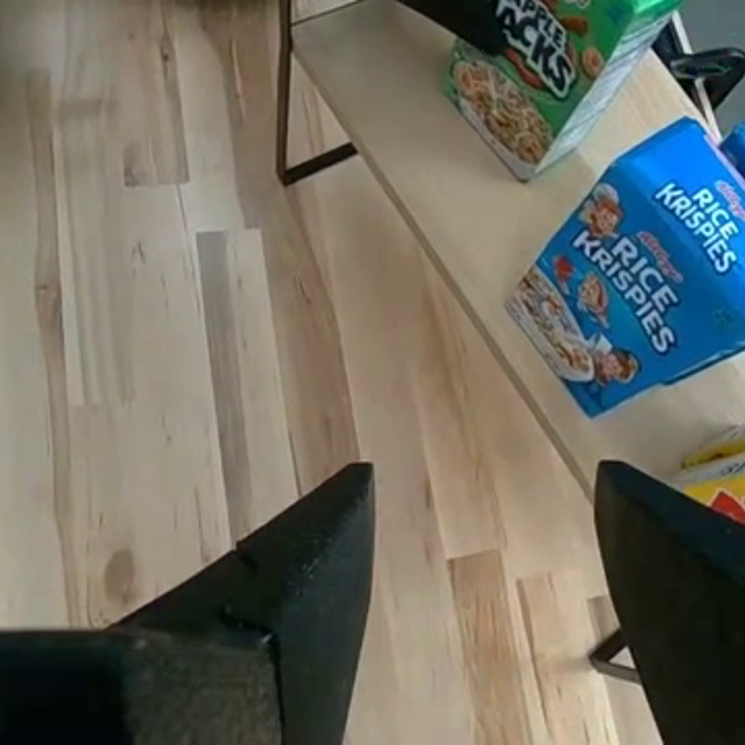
### Looking at this photo, which direction (right or left) should the gripper shift to avoid the blue carton near <673, 267>?
A: right B: left
B

### Horizontally in the photo, is the path from the green cereal carton near <530, 94> to the blue carton near <673, 267> to the right or to the left?
A: left B: right
B

### Is the green cereal carton near <530, 94> down or up from the blue carton near <673, 267> as it appears in the image?
A: down B: up
B

